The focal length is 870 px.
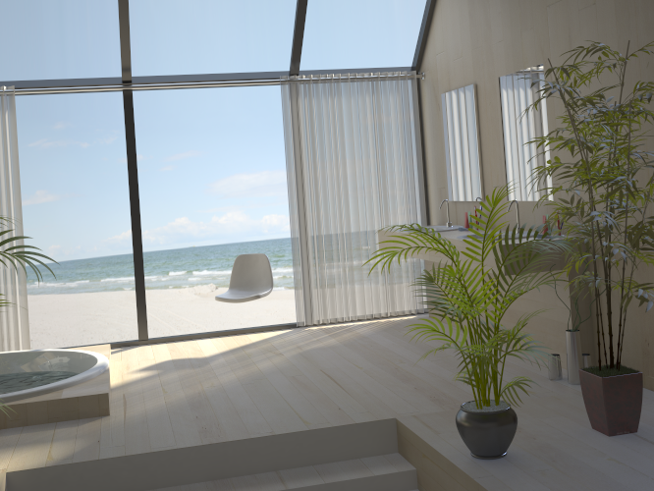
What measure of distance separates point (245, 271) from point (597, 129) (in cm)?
381

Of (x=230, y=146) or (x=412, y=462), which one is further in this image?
(x=230, y=146)

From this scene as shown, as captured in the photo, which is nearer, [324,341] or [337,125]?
[324,341]

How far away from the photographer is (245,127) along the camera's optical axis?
56.7ft

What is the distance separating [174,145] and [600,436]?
1416cm

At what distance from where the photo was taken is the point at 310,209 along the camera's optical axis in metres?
7.20

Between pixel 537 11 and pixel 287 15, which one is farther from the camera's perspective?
pixel 287 15

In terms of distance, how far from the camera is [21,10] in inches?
635

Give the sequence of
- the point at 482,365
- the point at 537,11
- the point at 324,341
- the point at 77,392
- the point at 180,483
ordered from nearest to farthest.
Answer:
the point at 482,365 < the point at 180,483 < the point at 77,392 < the point at 537,11 < the point at 324,341

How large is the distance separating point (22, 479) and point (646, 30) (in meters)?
3.66

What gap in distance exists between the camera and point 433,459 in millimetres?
3925

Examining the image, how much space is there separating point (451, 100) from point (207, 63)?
1116cm

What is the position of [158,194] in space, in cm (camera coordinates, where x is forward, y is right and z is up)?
(1712, -332, 100)

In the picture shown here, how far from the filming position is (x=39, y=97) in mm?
16342

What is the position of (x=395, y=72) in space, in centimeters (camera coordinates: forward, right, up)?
(743, 59, 150)

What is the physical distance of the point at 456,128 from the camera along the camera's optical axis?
22.1ft

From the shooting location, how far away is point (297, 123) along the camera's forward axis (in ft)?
23.4

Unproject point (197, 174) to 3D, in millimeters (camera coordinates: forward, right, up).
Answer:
(17236, -2567, 1418)

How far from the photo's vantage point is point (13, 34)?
16096 mm

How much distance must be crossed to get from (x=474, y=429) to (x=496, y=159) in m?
2.91

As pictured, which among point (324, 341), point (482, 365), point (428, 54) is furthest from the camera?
point (428, 54)

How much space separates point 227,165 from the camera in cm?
1730

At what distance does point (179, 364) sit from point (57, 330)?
1130 centimetres
